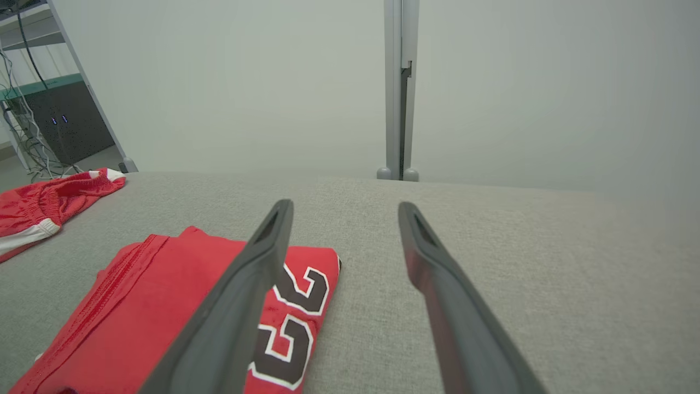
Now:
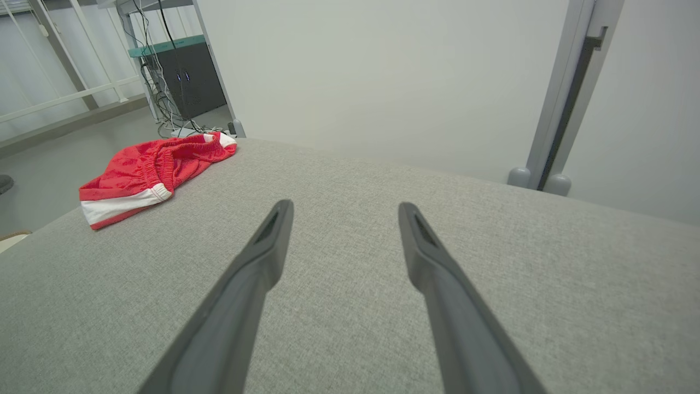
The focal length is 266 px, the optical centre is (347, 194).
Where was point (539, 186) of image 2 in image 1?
[400, 179]
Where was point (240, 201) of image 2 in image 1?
[131, 222]
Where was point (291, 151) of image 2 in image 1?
[182, 177]
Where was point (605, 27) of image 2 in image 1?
[410, 61]
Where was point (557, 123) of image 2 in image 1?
[399, 132]
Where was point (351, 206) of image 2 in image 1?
[231, 208]
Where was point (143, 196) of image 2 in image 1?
[30, 233]
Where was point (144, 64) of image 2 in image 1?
[8, 109]
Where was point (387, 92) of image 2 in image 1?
[271, 119]
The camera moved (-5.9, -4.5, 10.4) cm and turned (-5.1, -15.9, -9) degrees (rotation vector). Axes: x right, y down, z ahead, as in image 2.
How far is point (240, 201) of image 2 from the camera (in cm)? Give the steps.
Same point in image 1: (131, 222)
Lens distortion: small
Corrected for the turn = (131, 222) rotated by (5.1, 15.9, 9) degrees = (233, 172)
Disparity in y = 172 − 201 = -29 px
Pixels from centre = 172 − 194 = -22 px
Depth = (focal length × move down − pixels from centre × move ahead) / disparity = (266 × (-4.5) − (-22) × 10.4) / (-29) = (-1197 − (-228.8)) / (-29) = -968.2 / (-29) = 33.4 cm
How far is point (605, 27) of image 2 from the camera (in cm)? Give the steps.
Same point in image 1: (410, 61)
Lens distortion: too large to triangulate
Depth ≈ 37.5 cm
